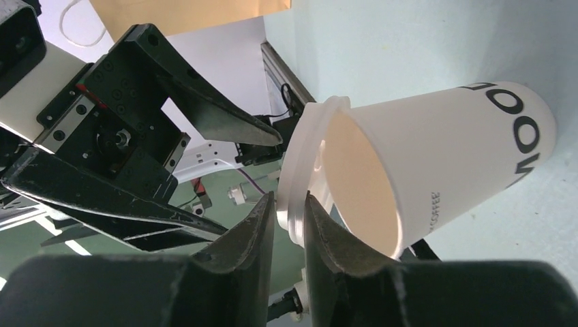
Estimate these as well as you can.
**the spot at pixel <329, 252> vs the spot at pixel <371, 170>, which is further away**
the spot at pixel <371, 170>

**Of the spot at pixel <213, 34> and the spot at pixel <54, 131>, which one is farther from the camera?**
the spot at pixel <213, 34>

**How much is the distance from the spot at pixel <536, 140> to the spot at pixel <213, 34>?**
0.701 metres

**What's the camera's distance to the spot at pixel <536, 140>?**
0.154 metres

**The spot at pixel <117, 158> vs the spot at pixel <564, 74>, which is nearer the lens?**
the spot at pixel <564, 74>

**Judging from the image, how far is the spot at pixel <371, 170> from the spot at pixel <329, 252>?**
0.075 metres

